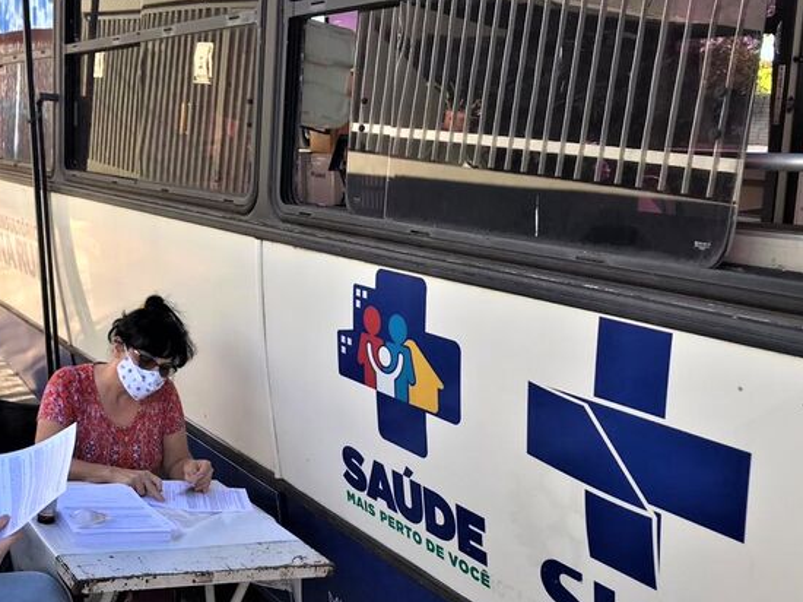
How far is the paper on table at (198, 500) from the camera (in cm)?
266.0
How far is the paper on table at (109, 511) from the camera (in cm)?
238.9
